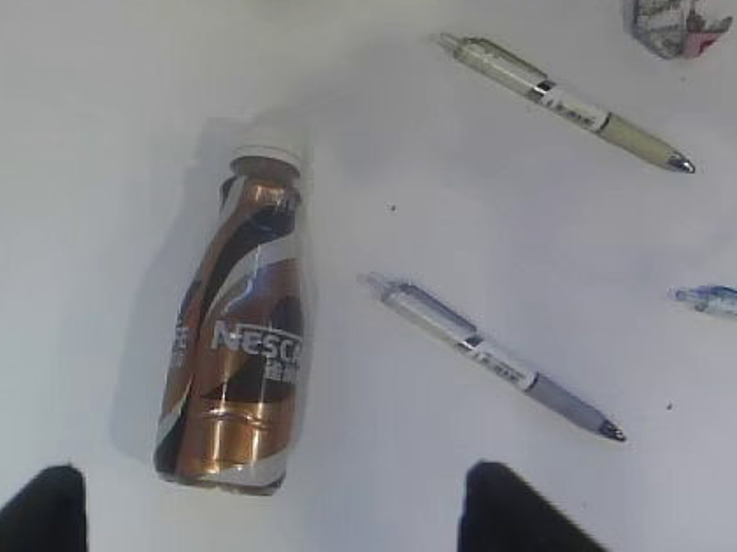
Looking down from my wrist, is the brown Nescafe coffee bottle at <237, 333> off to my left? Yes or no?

yes

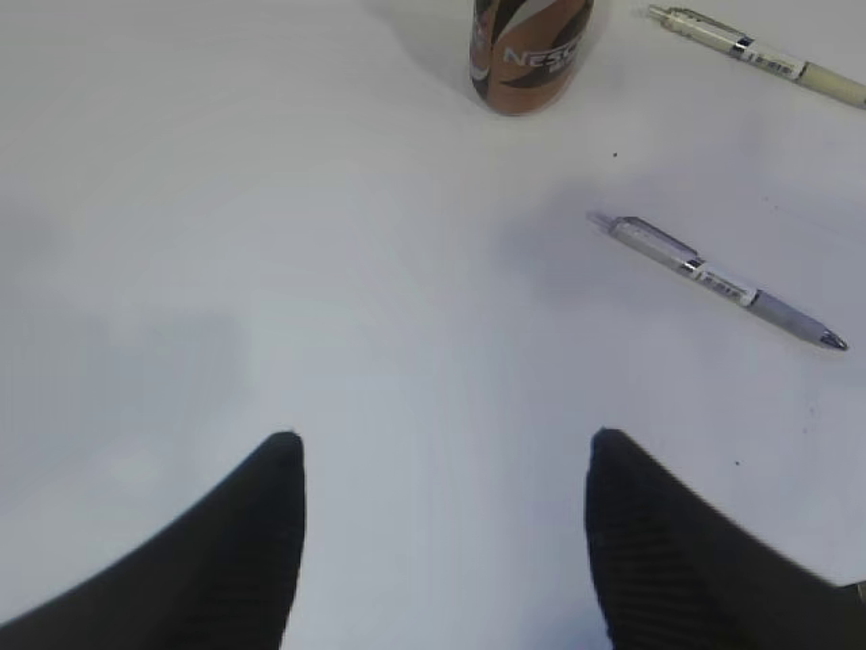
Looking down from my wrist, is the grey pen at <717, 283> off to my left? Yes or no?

no

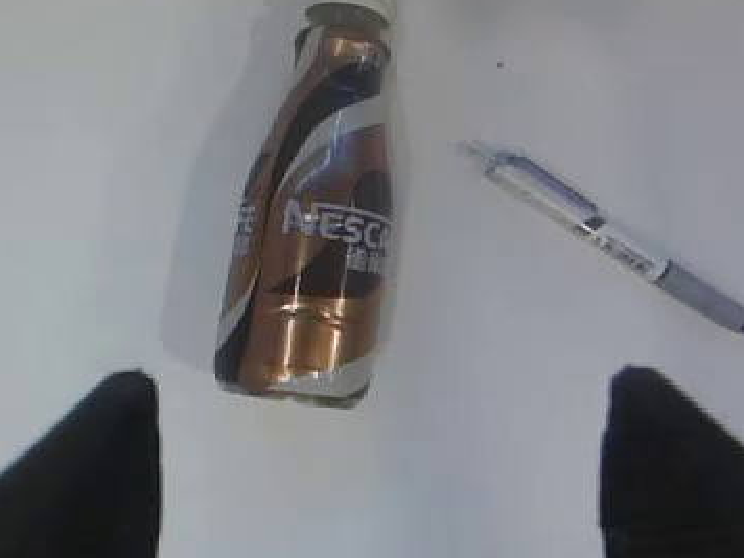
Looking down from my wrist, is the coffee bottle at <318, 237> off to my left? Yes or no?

yes

